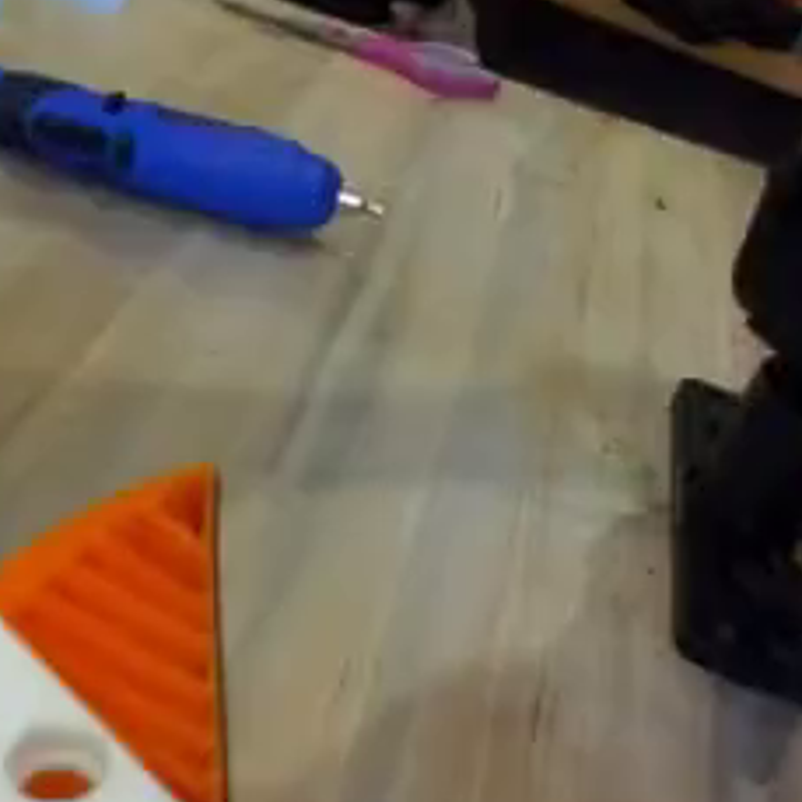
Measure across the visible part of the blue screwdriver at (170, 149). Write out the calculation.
True size ≈ 4.3 cm
Edges: (156, 202), (180, 114)
Size in pixels = sqrt((180 - 156)^2 + (202 - 114)^2) = 91 px
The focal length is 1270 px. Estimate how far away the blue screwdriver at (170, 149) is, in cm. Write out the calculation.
Depth = focal length * true size / size in pixels = 1270 * 4.3 / 91 = 60.0 cm
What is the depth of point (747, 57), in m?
1.816
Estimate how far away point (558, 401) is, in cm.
57.3
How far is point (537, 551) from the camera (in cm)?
47.8
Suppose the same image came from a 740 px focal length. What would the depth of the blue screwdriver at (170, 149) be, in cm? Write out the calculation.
Depth = focal length * true size / size in pixels = 740 * 4.3 / 91 = 35.0 cm
